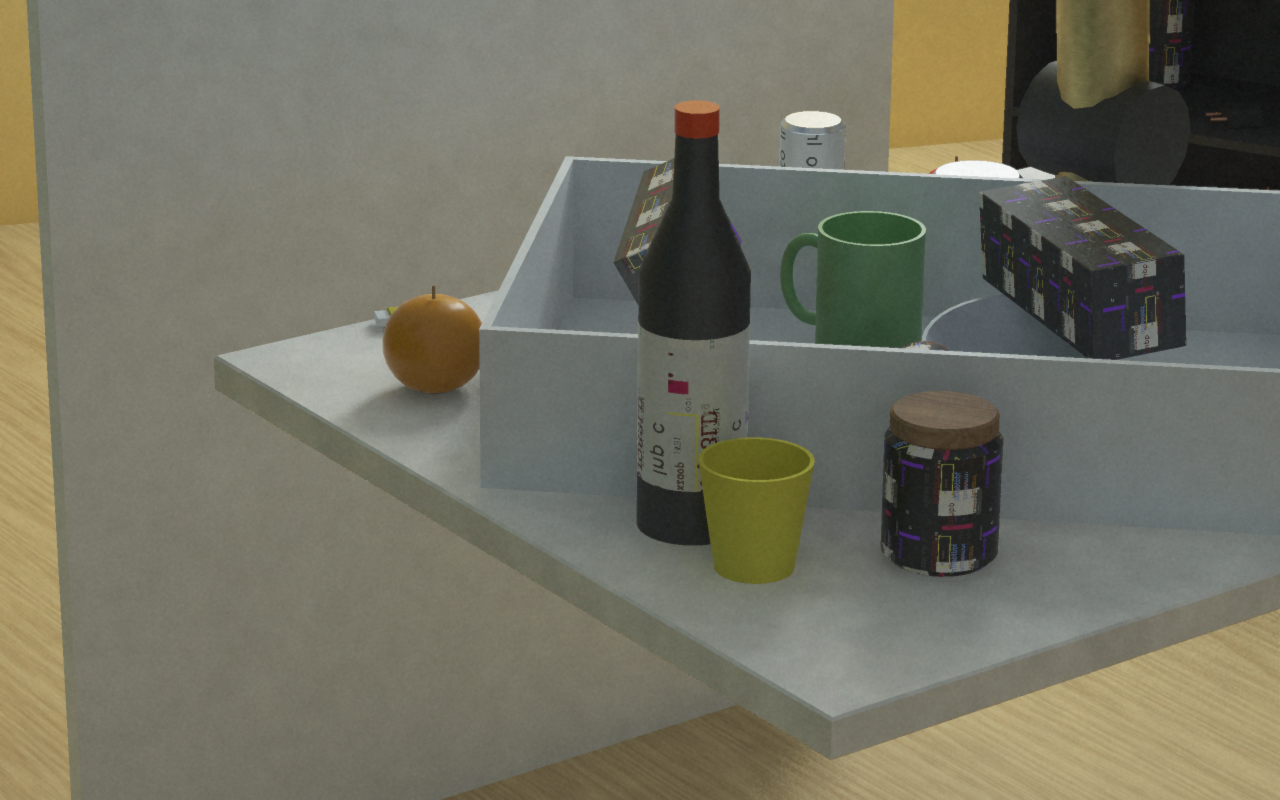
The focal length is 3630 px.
**Question:** Work out which of the jar at [942, 483] and pixel [753, 150] is closer to the camera.
**Answer:** the jar at [942, 483]

**Question:** For this image, is the mug at [863, 279] less than 1m away from the camera?
**Answer:** nope

**Question:** Next, the distance between the mug at [863, 279] and the bottle at [689, 337]. Give it in m.
**Answer:** about 0.34m

